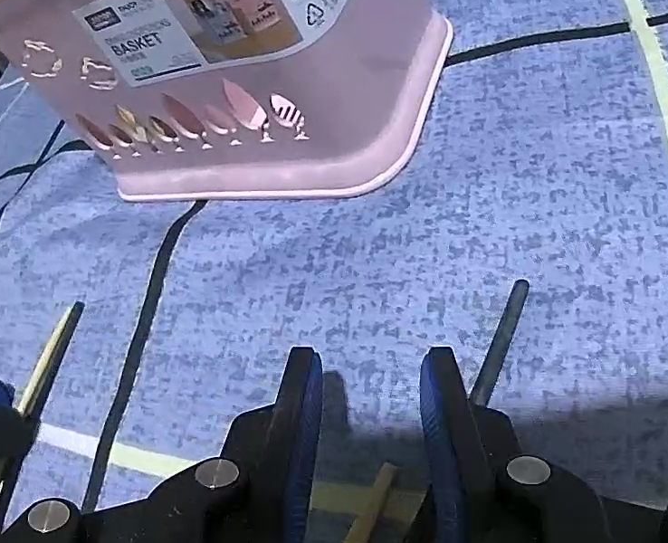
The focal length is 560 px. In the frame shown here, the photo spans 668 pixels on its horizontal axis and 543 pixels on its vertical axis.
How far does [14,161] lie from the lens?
0.336 m

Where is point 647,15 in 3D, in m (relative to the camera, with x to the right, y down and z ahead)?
(0.110, -0.089, 0.159)

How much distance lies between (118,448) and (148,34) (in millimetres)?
126

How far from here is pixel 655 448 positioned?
0.096 meters

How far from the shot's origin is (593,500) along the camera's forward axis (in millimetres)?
69

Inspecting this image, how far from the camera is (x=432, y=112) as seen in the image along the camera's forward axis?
17.9 cm

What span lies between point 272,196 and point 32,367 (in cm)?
12.3

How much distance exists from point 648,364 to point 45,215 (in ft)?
0.889

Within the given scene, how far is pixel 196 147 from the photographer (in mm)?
192

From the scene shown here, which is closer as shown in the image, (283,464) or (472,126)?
(283,464)

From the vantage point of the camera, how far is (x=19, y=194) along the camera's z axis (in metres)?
0.293

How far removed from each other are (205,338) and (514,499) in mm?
116

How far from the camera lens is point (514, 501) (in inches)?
2.89

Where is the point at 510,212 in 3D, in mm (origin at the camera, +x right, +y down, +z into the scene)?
(47, -15, 143)

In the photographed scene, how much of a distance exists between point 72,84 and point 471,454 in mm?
182

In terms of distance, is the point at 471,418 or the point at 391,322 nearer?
the point at 471,418

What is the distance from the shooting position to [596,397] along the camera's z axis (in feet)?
0.354

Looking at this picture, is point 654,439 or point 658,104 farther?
point 658,104

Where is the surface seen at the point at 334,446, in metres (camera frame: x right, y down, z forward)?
(0.000, 0.042, 0.131)

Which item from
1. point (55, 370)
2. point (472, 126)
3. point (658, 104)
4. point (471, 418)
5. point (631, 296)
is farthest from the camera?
point (55, 370)

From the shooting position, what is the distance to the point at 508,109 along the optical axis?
16.4cm

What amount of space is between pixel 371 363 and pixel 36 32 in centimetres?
15.5

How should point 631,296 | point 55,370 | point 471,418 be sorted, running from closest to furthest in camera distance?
point 471,418, point 631,296, point 55,370
